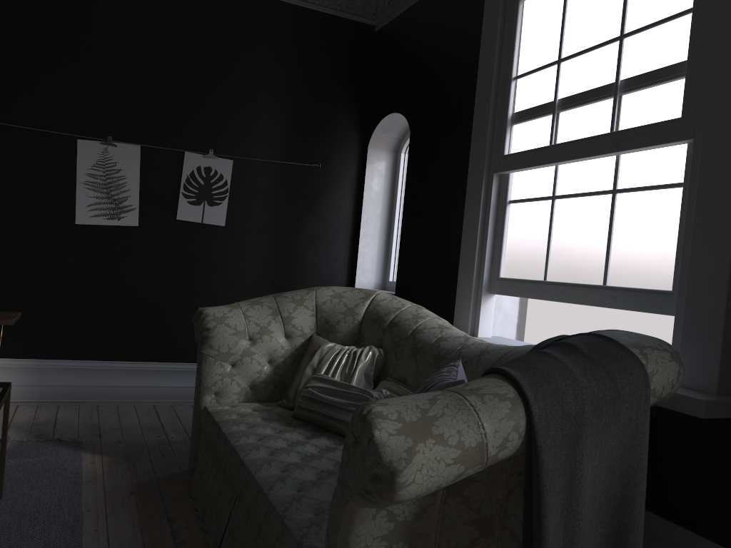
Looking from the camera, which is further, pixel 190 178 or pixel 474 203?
pixel 190 178

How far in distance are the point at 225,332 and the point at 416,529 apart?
7.47 ft

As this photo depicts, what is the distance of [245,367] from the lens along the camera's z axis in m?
3.65

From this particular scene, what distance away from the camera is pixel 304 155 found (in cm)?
568

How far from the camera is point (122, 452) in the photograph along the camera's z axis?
3.88 metres

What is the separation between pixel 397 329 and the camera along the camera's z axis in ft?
11.6

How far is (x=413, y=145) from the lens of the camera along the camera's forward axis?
16.4 ft

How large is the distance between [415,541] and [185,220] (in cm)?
422

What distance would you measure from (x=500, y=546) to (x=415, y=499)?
1.43 ft

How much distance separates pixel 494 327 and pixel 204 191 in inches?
108

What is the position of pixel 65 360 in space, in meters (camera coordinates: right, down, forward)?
(-2.37, 0.58, 4.99)

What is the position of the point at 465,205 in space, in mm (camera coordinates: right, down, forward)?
(629, -510, 3997)

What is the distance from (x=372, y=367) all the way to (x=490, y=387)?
1954 millimetres

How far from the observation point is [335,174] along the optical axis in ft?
19.1

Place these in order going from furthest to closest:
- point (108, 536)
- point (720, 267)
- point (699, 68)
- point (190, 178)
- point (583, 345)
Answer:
point (190, 178)
point (108, 536)
point (699, 68)
point (720, 267)
point (583, 345)

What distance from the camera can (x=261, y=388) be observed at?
12.1 feet

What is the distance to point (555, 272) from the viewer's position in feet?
11.0

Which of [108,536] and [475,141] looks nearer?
[108,536]

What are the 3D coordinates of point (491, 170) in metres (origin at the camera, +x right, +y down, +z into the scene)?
(0.76, -0.70, 3.81)

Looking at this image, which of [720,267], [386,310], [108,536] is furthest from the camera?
[386,310]

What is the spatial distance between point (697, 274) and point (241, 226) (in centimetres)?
388

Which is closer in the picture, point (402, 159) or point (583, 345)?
point (583, 345)

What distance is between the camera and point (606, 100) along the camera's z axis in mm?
3030
